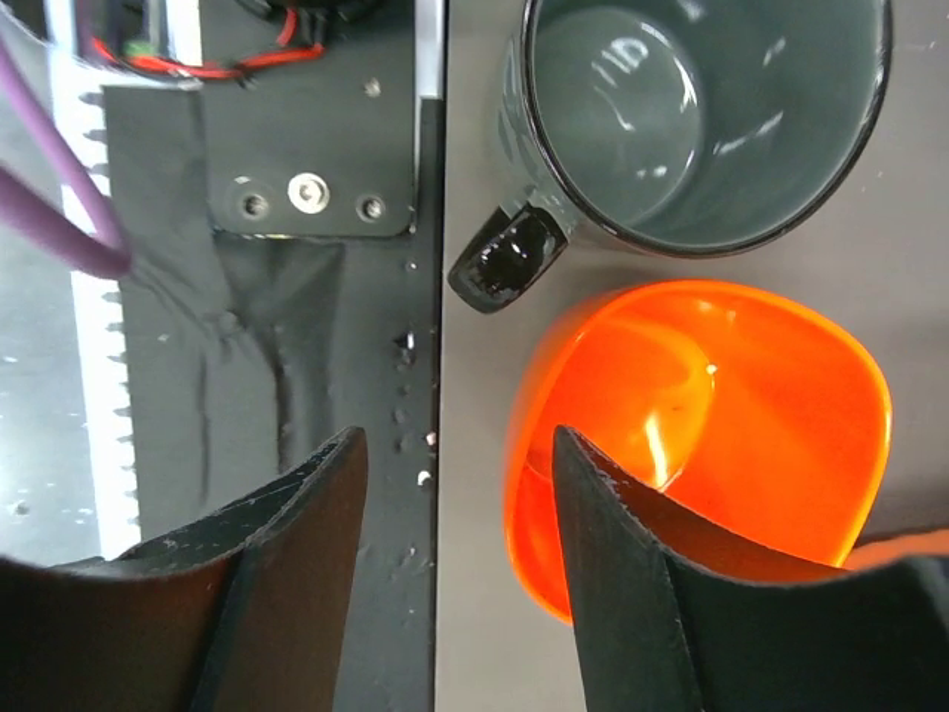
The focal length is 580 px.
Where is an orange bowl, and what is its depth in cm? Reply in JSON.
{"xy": [736, 401], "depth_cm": 22.9}
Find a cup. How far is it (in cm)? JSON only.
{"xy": [690, 126], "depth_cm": 21.2}
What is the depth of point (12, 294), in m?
0.201
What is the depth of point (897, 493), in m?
0.267
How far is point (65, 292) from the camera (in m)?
0.203
